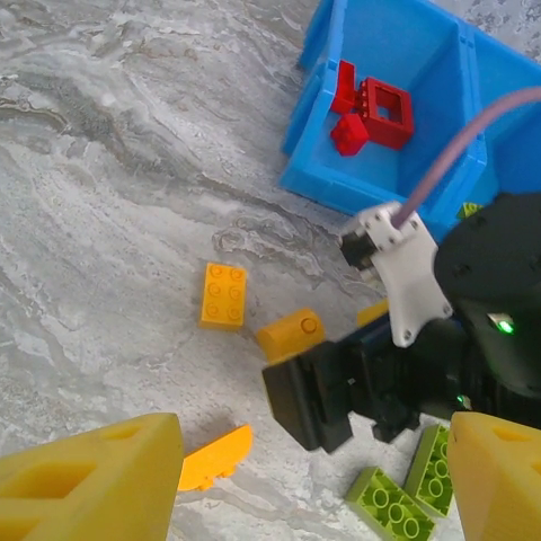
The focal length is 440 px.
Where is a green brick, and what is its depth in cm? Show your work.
Position in the image: (429, 487)
Endpoints: (428, 427), (428, 513)
Apparent size = 513 - 427 = 86 px
True size ~ 6.6 cm
Distance = focal length * true size / apparent size = 440 * 6.6 / 86 = 33.8 cm
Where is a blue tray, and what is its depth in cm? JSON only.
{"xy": [407, 44], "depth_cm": 49.6}
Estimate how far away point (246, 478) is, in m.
0.313
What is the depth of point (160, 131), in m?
0.400
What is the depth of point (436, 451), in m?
0.359
